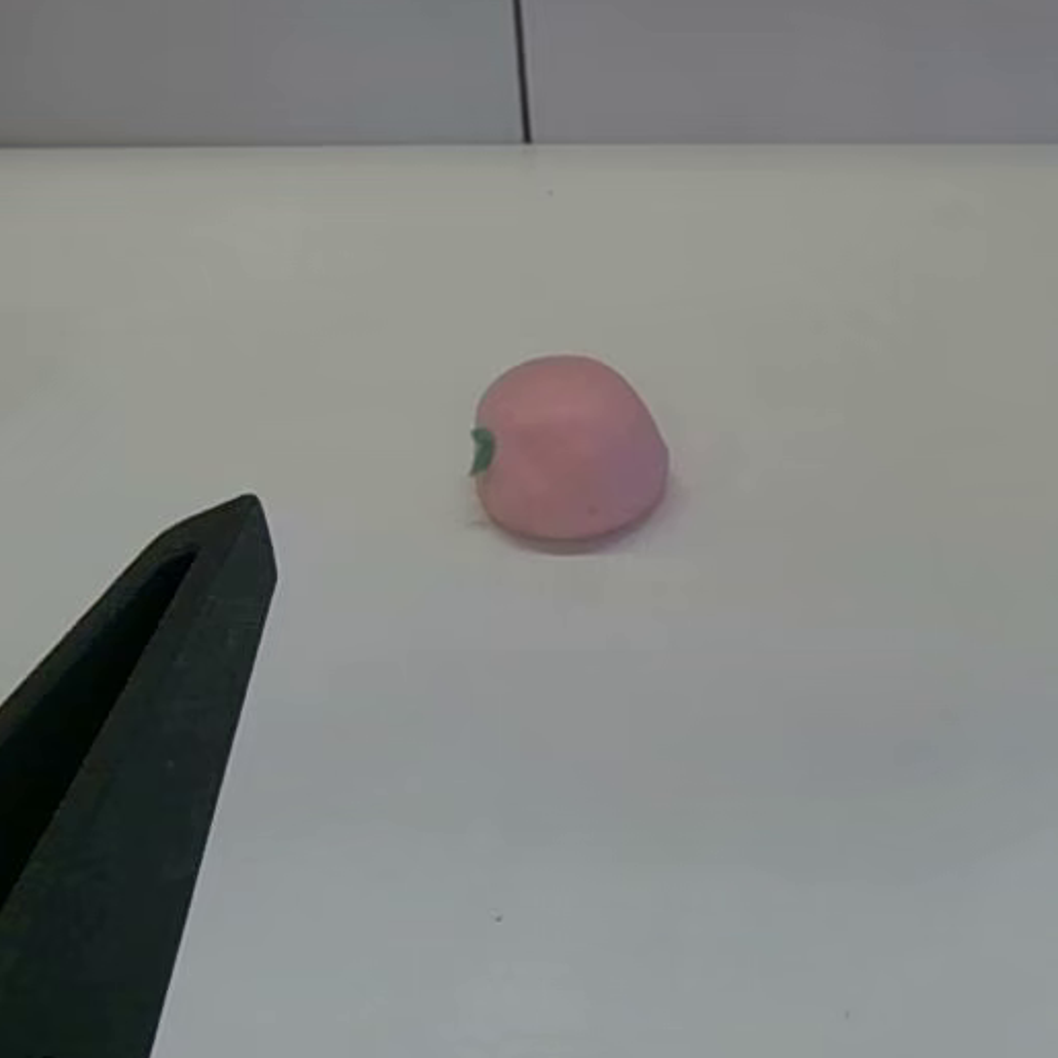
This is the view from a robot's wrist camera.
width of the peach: 0.063 meters
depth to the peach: 0.427 meters
